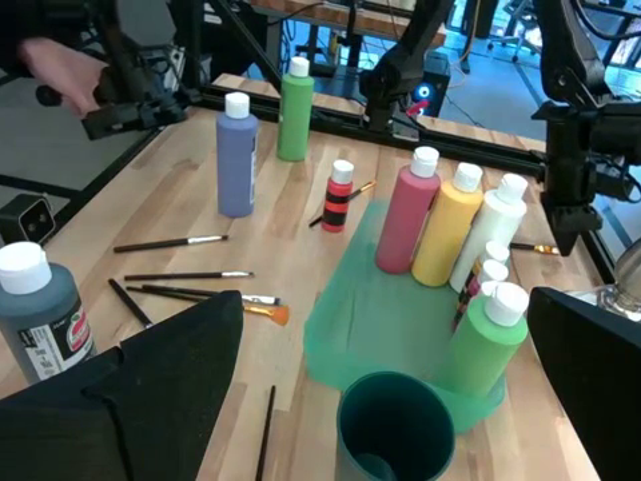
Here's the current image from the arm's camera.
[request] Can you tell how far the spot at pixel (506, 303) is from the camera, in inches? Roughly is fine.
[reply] Maybe 12 in.
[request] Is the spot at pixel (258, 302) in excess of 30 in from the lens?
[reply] Nope
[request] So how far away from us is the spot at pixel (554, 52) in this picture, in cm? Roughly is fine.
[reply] Estimated at 52 cm.
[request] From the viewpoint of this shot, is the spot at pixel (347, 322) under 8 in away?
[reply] Nope
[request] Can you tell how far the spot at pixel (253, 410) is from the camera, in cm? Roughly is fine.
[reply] About 40 cm.
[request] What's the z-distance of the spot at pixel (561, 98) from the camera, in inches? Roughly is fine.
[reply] The depth is 20 in.
